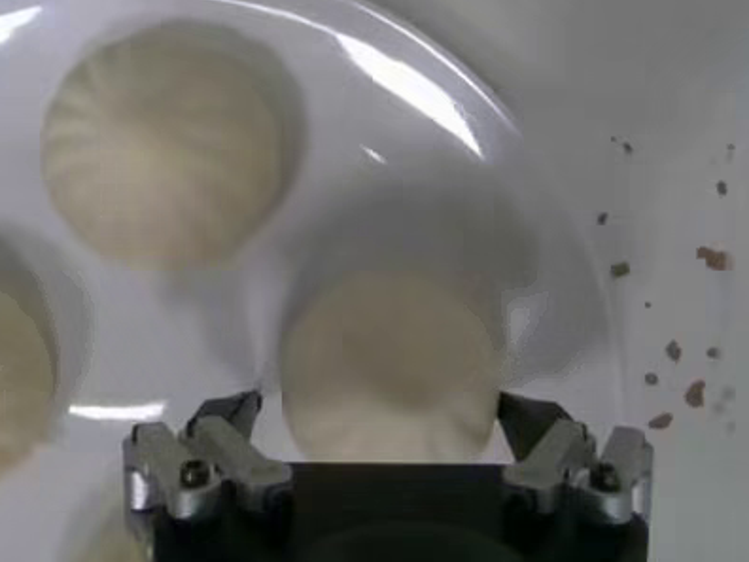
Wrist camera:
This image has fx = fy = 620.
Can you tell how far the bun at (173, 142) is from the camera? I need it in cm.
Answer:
about 20.8 cm
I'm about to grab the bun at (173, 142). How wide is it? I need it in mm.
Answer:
about 90 mm
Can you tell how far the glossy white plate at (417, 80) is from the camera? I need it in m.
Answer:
about 0.223 m
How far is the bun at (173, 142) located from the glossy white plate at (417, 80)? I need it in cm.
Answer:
about 8.9 cm
